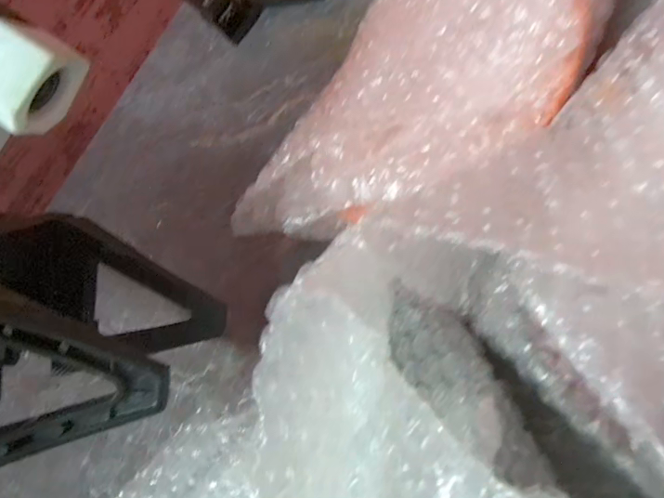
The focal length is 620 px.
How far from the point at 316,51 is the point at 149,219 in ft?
0.553

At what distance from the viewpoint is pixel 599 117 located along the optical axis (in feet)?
0.655

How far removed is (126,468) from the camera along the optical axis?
360mm

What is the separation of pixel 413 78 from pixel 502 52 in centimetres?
4.4

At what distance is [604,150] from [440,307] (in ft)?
0.236

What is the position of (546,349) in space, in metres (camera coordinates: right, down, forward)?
(0.065, 0.028, 0.178)

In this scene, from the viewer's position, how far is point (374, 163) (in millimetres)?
257

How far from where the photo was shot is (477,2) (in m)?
0.260

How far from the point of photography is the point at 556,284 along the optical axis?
0.572ft

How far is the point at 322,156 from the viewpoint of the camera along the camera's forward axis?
0.281 meters

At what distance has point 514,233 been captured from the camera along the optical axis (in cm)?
16.2

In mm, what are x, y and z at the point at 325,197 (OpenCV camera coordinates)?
(0, -21, 280)

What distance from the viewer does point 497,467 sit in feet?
0.523

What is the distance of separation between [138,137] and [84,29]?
0.706 feet

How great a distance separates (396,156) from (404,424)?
4.37 inches

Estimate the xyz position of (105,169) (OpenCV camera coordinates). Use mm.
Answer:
(-189, -66, 610)

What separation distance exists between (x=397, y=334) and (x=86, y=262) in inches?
6.70

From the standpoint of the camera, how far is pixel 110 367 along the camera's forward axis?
0.732 feet
